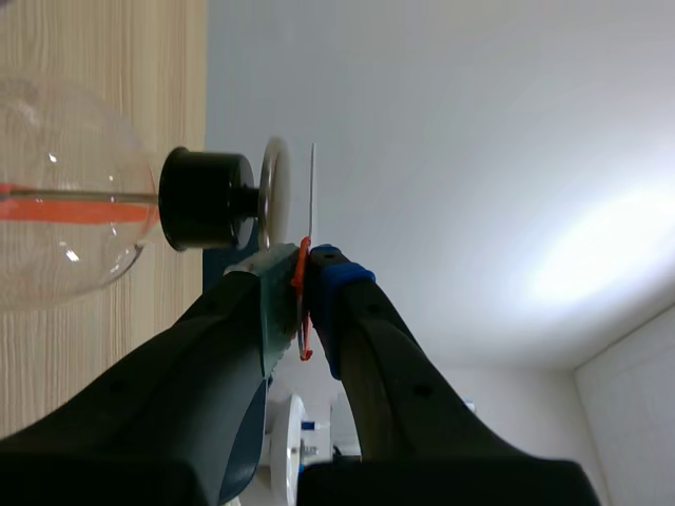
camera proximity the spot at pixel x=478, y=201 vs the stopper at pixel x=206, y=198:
the stopper at pixel x=206, y=198
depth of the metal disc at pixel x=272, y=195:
0.15m
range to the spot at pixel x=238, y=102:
1.23m
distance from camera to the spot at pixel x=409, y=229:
1.69m
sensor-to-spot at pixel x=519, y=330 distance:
2.42m
